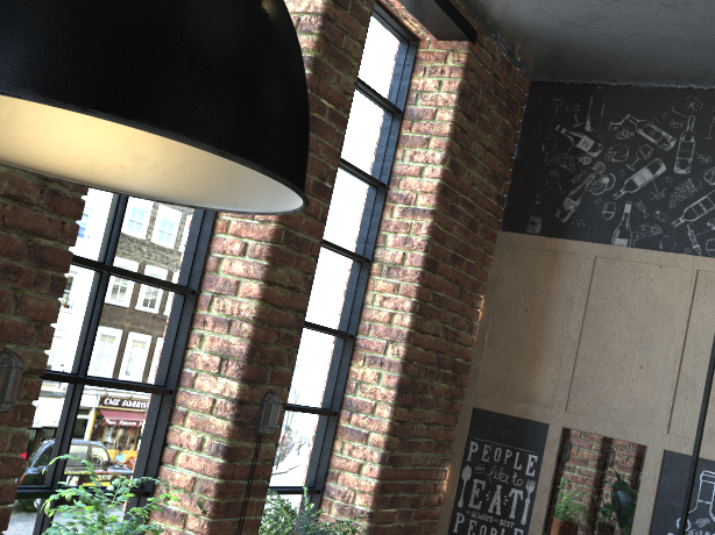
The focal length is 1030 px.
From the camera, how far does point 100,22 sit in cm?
88

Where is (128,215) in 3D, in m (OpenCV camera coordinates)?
(-0.71, -0.16, 3.13)

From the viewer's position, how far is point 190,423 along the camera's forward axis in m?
3.35

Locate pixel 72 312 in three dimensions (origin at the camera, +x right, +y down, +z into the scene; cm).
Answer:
(-84, 13, 297)

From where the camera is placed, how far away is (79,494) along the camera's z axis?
9.20ft

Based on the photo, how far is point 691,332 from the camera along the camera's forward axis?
4.69 metres

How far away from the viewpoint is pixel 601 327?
486cm

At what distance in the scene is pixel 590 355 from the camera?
4.86 m

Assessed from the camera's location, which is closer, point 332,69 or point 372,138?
point 332,69

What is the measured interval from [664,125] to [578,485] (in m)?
1.73

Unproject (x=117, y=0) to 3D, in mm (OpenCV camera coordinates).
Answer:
(-214, -237, 895)

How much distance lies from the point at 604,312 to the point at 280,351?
78.2 inches

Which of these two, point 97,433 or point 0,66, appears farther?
point 97,433

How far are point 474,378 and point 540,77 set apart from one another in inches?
60.6

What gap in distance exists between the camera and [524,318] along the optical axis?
5.03m

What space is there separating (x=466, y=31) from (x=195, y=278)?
5.86ft

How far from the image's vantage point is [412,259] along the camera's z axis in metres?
4.46

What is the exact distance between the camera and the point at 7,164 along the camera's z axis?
4.33ft

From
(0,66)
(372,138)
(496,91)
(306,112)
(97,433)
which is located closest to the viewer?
(0,66)

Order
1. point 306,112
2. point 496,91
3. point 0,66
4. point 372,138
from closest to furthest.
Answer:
point 0,66 → point 306,112 → point 372,138 → point 496,91

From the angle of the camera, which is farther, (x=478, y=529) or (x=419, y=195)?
(x=478, y=529)

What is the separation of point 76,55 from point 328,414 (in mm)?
3629

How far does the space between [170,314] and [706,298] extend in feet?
8.30
